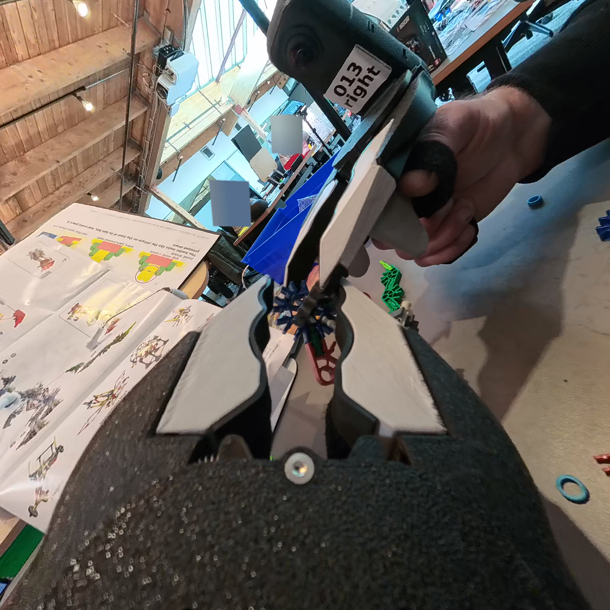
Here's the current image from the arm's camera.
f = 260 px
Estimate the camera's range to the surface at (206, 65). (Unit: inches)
About 194.0 in
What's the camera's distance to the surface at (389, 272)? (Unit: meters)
About 0.302 m
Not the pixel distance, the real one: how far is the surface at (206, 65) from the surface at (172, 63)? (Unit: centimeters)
About 215.3 cm
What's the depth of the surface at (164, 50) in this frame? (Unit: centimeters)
About 343.7 cm
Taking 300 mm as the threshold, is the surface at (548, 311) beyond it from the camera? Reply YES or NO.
NO
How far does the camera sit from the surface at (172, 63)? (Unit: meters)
About 3.349 m
